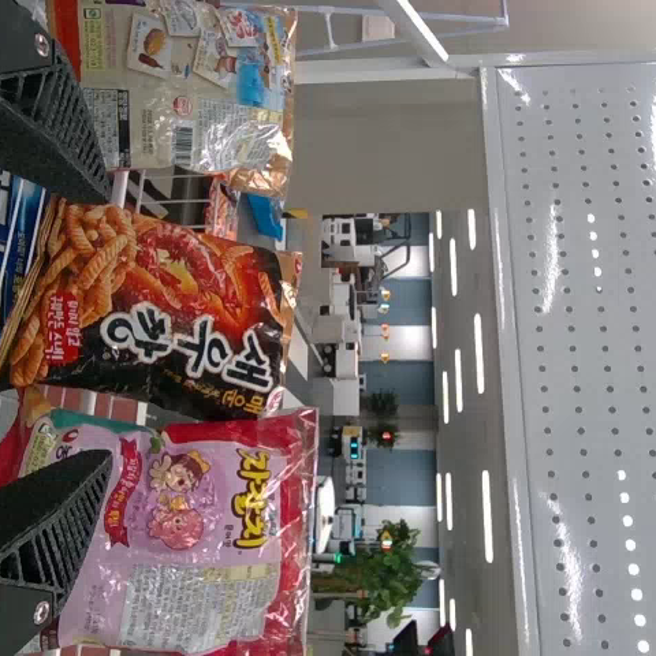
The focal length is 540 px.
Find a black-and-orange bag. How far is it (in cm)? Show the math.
Pixel: (170, 293)
Endpoints: (25, 292), (290, 333)
Apparent size = √((290 − 25)² + (333 − 292)²) = 268 px
Physical size ≈ 18.1 cm
Depth = focal length × physical size ÷ apparent size = 540 × 18.1 ÷ 268 = 36.5 cm
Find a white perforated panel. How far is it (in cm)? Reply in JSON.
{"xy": [622, 357], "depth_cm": 41.1}
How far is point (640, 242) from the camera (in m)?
0.434
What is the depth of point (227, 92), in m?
0.438
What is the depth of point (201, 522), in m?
0.338
